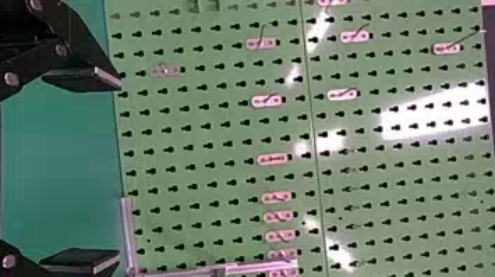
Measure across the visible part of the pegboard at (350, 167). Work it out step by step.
Physical size ≈ 98.7 cm
Edges: (123, 167), (494, 167)
Size in pixels = 494 − 123 = 371 px
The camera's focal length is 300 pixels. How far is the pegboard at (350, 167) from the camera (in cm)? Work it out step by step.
Depth = focal length × physical size ÷ size in pixels = 300 × 98.7 ÷ 371 = 79.8 cm
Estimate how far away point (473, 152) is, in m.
0.811
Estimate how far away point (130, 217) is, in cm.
74.4
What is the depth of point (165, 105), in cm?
75.7
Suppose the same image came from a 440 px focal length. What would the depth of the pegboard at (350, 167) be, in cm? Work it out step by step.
Depth = focal length × physical size ÷ size in pixels = 440 × 98.7 ÷ 371 = 117.1 cm
